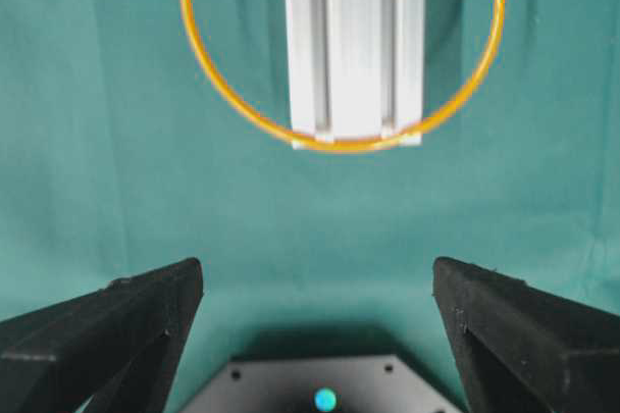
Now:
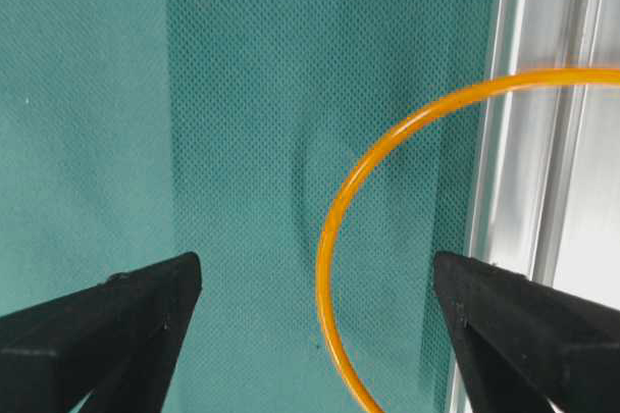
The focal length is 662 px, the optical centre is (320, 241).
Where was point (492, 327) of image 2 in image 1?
on the gripper
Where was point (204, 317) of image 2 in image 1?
[117, 51]
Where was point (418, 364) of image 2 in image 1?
[271, 73]
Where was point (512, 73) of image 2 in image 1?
out of view
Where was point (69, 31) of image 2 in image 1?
out of view
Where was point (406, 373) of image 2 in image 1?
[264, 81]
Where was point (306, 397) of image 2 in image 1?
[198, 108]
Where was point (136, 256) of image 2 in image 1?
[63, 8]
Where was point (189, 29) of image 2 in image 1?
out of view
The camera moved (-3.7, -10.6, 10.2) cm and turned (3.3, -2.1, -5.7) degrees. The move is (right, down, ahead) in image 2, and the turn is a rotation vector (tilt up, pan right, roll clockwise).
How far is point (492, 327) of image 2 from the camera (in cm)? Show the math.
Match in image 1: it moves with the camera, so can't triangulate
Depth by eye ≈ 11.6 cm
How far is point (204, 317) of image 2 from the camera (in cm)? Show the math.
Match in image 1: (117, 51)
Lens distortion: small
With the camera's turn undone = (117, 51) rotated by (-3.3, 2.1, 5.7) degrees = (164, 76)
Parallax in y = 76 - 317 = -241 px
Pixels from centre = 76 - 241 = -165 px
Depth = (focal length · move down - pixels from centre · move ahead) / parallax = (662 · (-10.6) - (-165) · 10.2) / (-241) = (-7017.2 - (-1683)) / (-241) = -5334.2 / (-241) = 22.1 cm
